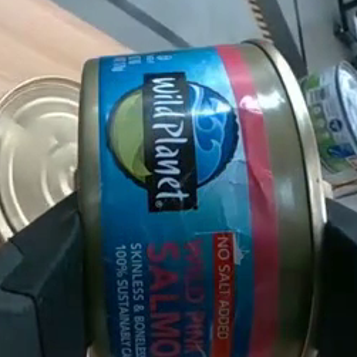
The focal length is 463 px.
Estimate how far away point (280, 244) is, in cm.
8.3
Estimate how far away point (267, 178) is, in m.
0.085
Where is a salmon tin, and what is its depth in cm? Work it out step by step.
Pixel: (199, 211)
Endpoints: (81, 224), (325, 202)
Apparent size = sqrt((325 - 81)**2 + (224 - 202)**2) = 245 px
Real size ~ 4.4 cm
Depth = focal length * real size / apparent size = 463 * 4.4 / 245 = 8.3 cm
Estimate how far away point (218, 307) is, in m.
0.084
